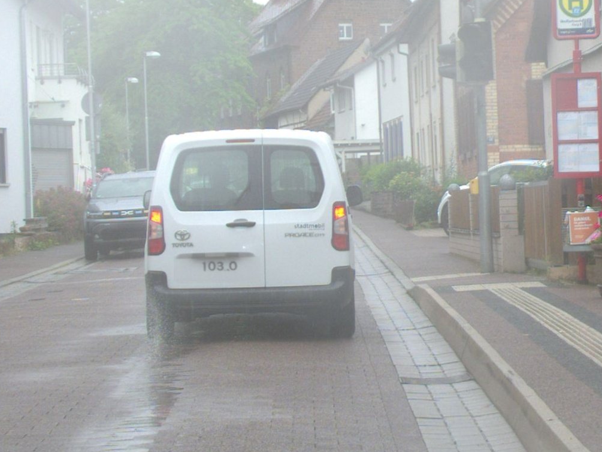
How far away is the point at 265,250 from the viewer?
16.6 m

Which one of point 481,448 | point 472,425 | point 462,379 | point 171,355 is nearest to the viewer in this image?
point 481,448

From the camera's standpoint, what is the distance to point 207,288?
16.7 meters

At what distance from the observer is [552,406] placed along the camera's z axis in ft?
36.3

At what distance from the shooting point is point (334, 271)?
54.6 ft

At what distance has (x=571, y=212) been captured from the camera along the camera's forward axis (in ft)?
69.4

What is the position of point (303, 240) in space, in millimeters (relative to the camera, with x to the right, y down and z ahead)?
(21, 117, 16642)

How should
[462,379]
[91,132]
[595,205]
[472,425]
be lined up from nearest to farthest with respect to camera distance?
[472,425]
[462,379]
[595,205]
[91,132]

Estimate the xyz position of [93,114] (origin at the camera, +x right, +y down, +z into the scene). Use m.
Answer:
(-6.44, -3.45, 64.01)

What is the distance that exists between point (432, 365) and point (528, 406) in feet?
11.5

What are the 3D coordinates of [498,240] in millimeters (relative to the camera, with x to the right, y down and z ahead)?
(2490, 180, 25822)

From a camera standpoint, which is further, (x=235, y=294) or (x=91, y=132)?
(x=91, y=132)

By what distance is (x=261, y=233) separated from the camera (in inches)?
655

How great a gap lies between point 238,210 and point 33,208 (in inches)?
1140

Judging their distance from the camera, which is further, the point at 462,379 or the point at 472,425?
the point at 462,379

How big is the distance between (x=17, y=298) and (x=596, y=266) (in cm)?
780

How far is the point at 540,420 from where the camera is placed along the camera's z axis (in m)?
11.0

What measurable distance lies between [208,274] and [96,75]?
158 ft

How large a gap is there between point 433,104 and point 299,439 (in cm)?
6673

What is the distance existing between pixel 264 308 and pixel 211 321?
0.63 metres

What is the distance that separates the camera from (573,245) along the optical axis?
21237mm

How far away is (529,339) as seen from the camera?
1475 cm

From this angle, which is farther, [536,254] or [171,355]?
[536,254]
